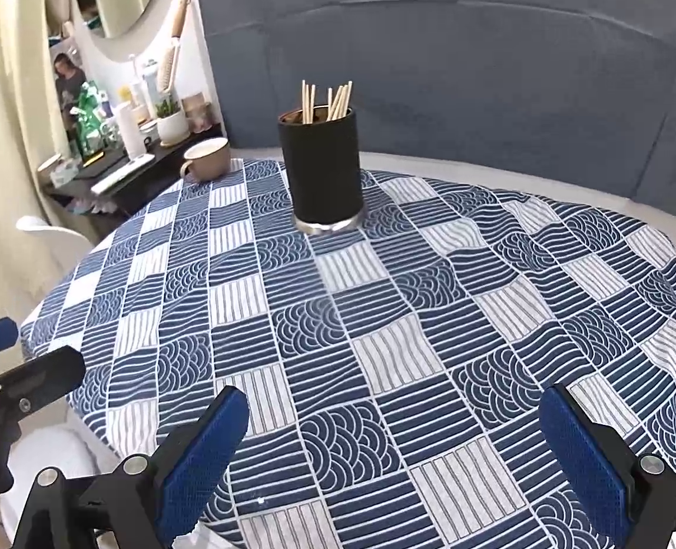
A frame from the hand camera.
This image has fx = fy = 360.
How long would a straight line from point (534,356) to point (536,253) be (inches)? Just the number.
6.8
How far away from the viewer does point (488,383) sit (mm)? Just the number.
304
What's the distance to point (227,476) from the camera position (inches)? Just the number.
10.7
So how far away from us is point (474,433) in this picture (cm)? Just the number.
27.0
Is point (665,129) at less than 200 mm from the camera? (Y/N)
N
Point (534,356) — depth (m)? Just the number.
0.315
